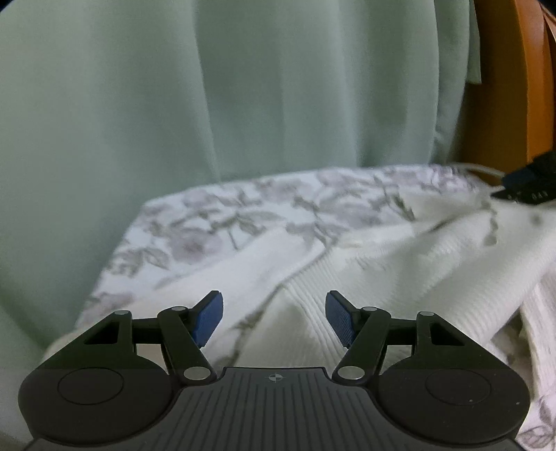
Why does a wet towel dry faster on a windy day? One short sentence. Wind carries away moist air, so water evaporates faster.
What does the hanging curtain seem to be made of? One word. Fabric
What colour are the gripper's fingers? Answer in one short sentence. The gripper's fingers are black.
Estimate the distance between the camera and the floral bedsheet at pixel [215, 222]. 328 millimeters
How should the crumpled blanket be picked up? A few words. Pinch an edge and lift gently.
Now find how far the pale green curtain at pixel [243, 87] is from the floral bedsheet at pixel [215, 222]. 207 millimeters
